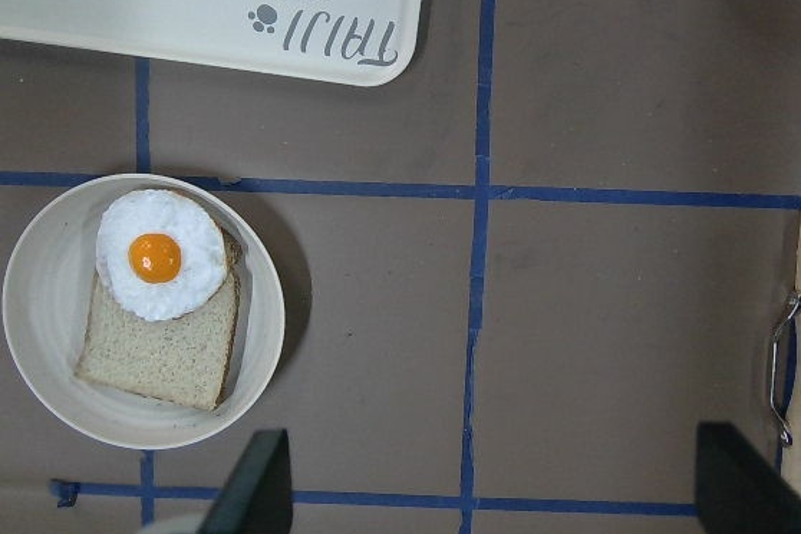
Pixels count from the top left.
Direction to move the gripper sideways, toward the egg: left.
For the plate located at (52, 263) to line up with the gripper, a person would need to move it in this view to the right.
